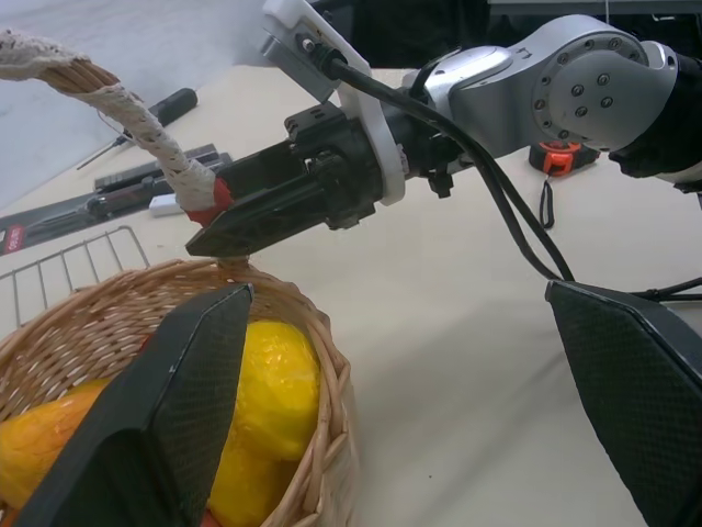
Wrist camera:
The spot at pixel [665, 281] — depth (metres)? Return JSON.
Answer:
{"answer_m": 0.346}
Estimate the extra distance from the camera to the spot at pixel [343, 183] compared with the spot at pixel [587, 303]. Report lengths in metres. Return JSON.
Answer:
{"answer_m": 0.120}
depth from camera for the spot at pixel [239, 216]
Report lengths in metres. Return JSON.
Answer:
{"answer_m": 0.207}
Quick one: depth of the spot at pixel [38, 405] (metres)? Return JSON.
Answer:
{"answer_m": 0.225}
Judging from the image, how far is the spot at pixel [343, 183] from the spot at pixel [686, 493] (metres)? Return JSON.
Answer:
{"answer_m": 0.170}
